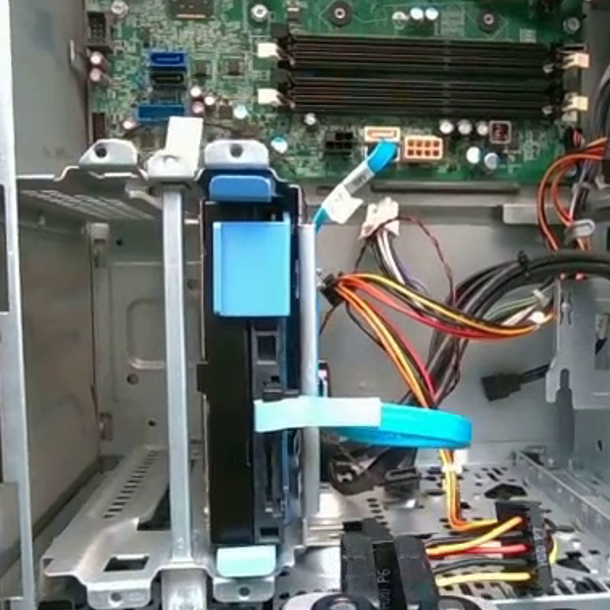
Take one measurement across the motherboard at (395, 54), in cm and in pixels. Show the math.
True size ≈ 22.6 cm
Endpoints: (89, 54), (567, 54)
Apparent size = 567 - 89 = 478 px
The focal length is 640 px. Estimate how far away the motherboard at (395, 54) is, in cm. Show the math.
Distance from the camera = focal length × true size / apparent size = 640 × 22.6 / 478 = 30.3 cm
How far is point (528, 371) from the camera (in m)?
0.344
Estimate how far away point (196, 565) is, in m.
0.183
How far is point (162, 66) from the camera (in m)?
0.297
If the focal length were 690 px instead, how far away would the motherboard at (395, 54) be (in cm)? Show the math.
Distance from the camera = focal length × true size / apparent size = 690 × 22.6 / 478 = 32.6 cm
